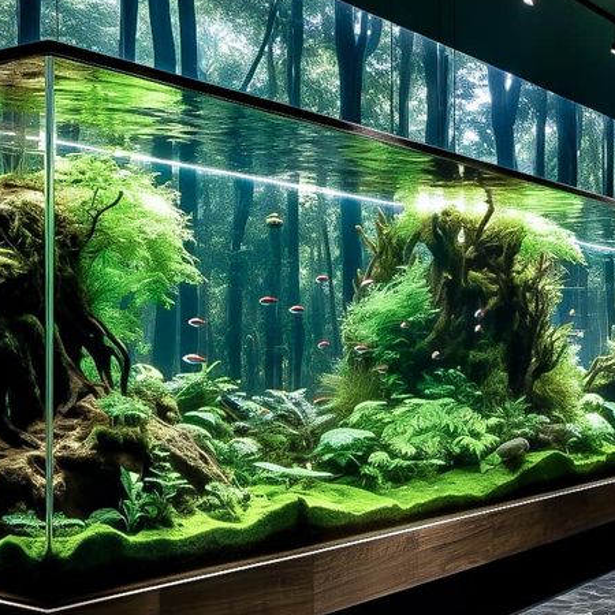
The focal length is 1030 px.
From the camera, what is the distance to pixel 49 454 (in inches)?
119

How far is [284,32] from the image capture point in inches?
273

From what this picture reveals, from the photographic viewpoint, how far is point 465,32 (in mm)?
7546

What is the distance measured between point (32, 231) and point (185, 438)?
37.1 inches

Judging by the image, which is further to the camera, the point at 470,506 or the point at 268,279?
the point at 470,506

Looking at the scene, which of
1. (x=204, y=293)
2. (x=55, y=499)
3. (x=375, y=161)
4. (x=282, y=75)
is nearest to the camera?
(x=55, y=499)

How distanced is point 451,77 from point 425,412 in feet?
14.4

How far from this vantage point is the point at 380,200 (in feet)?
15.9

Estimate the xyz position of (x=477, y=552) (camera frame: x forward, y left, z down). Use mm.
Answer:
(4916, -825, 1188)

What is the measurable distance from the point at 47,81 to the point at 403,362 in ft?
7.61

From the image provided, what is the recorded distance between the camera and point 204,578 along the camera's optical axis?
3.42m

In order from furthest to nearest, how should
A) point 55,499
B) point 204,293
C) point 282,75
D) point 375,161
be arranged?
point 282,75 > point 375,161 > point 204,293 > point 55,499

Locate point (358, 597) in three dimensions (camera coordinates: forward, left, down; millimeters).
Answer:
(4141, -209, 1185)

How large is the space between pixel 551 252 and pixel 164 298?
9.88 ft

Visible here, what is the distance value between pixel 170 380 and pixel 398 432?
1.34m

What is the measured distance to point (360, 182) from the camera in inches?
184

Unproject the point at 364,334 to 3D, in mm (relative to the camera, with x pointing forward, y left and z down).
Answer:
(4634, -255, 120)

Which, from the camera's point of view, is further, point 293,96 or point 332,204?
point 293,96

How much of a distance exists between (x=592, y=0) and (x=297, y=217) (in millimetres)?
3534

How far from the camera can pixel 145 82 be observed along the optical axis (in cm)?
331

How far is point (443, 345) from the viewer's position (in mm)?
5034

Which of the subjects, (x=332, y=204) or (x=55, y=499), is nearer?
(x=55, y=499)

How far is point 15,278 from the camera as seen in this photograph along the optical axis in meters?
3.34
